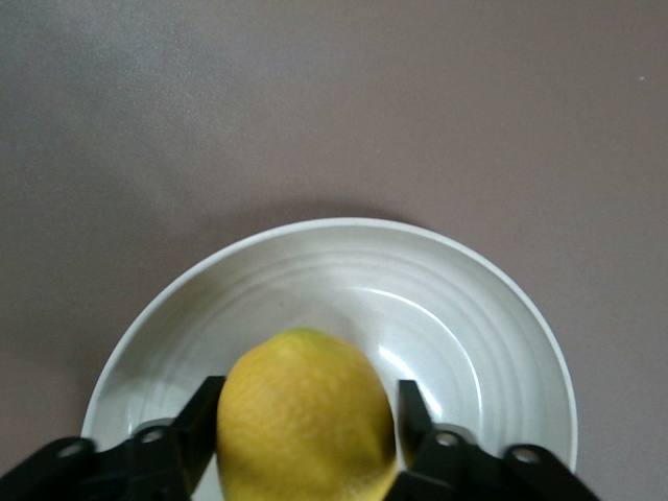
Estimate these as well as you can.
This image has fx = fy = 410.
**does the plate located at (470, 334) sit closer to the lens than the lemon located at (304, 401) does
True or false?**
false

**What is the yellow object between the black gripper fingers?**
A lemon

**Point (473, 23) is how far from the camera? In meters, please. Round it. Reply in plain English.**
From the viewpoint of this photo, point (473, 23) is 0.17 metres away.

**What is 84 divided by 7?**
84 divided by 7 is 12.

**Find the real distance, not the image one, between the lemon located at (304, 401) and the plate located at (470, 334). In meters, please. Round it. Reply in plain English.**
A straight line from the lemon located at (304, 401) to the plate located at (470, 334) would be 0.09 metres long.

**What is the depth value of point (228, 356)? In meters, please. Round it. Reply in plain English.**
The camera sees point (228, 356) at a depth of 0.16 metres.

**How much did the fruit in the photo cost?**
The photo can't show what the fruit cost.

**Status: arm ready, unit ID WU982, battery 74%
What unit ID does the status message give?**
WU982

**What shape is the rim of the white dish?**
Round

